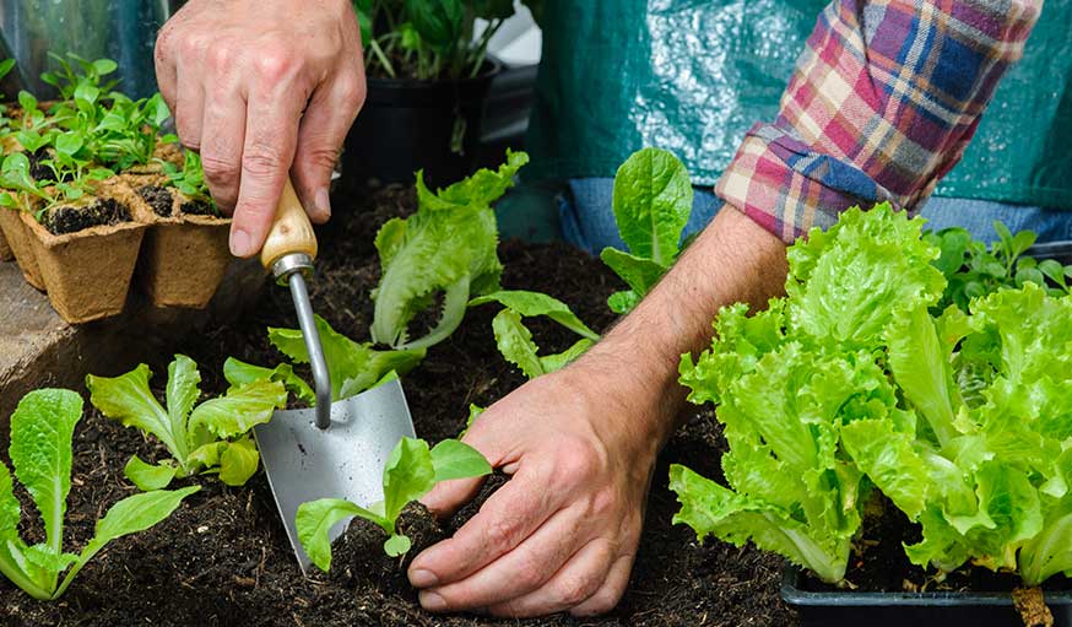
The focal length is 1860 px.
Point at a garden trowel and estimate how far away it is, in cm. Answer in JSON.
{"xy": [328, 427], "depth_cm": 102.7}
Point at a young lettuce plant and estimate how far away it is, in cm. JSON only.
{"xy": [806, 393], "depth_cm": 86.0}
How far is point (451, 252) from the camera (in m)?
1.149
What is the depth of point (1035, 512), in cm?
83.2
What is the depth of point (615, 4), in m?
1.432
